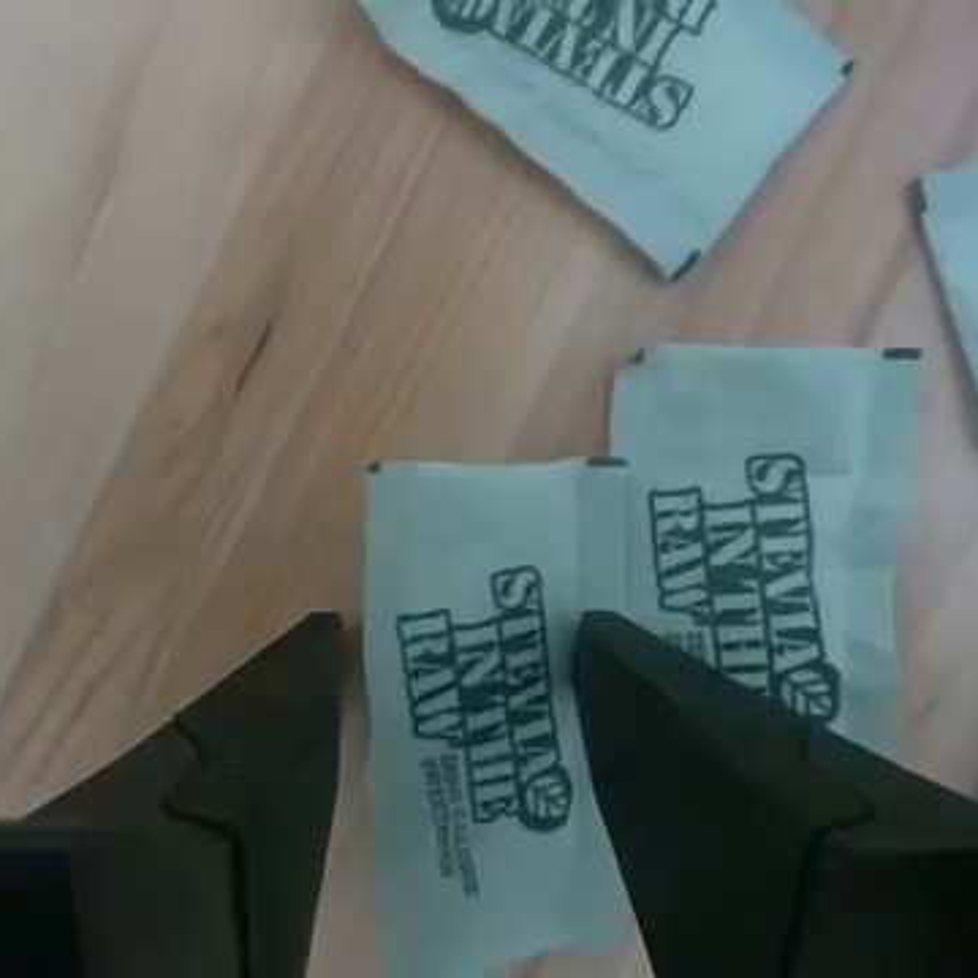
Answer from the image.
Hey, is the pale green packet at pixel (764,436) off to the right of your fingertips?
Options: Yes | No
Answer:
Yes
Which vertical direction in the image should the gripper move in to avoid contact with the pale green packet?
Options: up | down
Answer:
down
